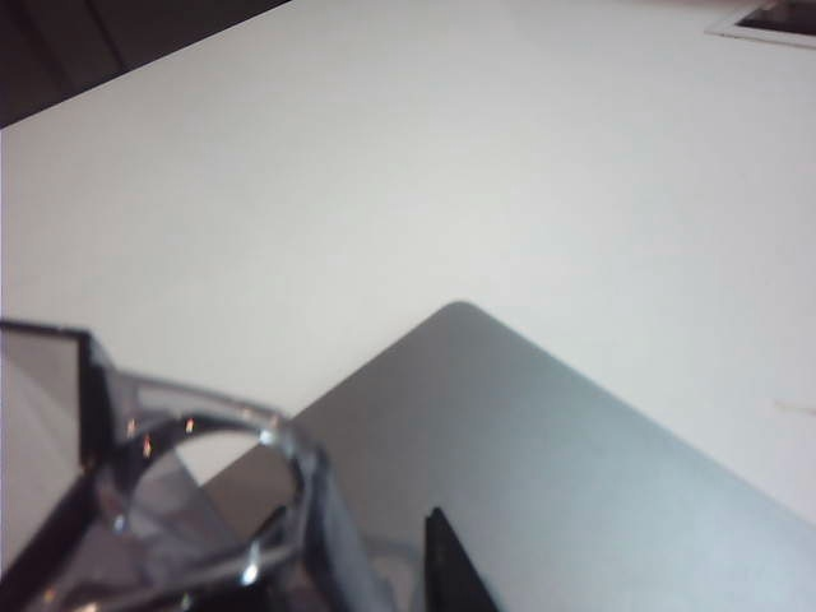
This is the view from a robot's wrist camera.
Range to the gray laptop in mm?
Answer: approximately 167 millimetres
